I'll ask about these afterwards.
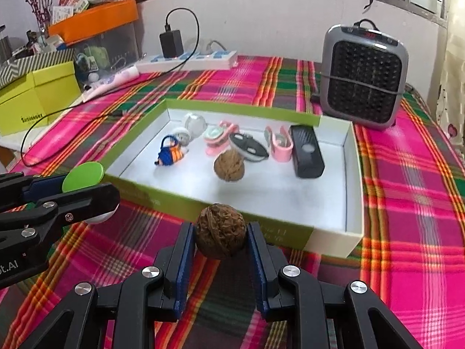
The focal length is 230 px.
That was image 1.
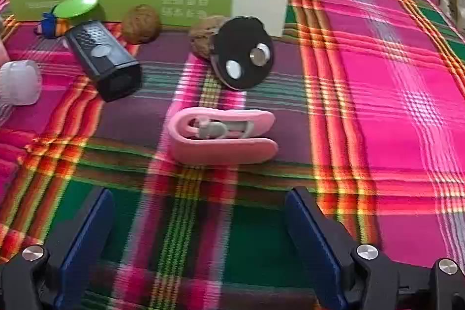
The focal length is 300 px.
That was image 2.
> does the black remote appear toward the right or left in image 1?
Right
